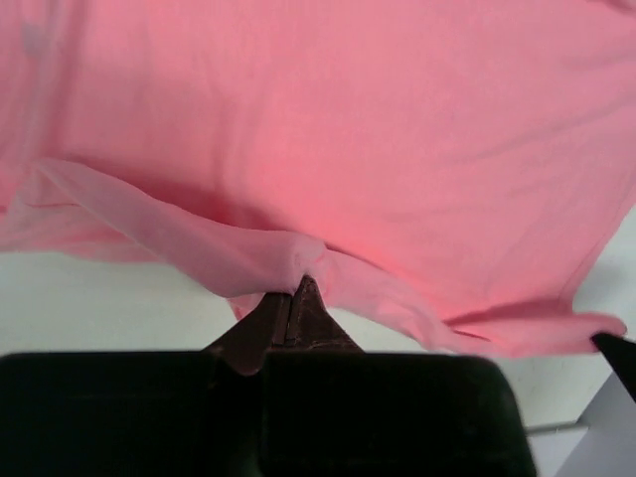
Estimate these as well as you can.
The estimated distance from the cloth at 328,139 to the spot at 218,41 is 10 cm.
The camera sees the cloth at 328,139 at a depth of 28 cm.
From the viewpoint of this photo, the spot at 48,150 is 23 cm away.
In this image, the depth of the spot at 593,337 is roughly 40 cm.
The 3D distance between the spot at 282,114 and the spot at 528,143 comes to 23 cm.
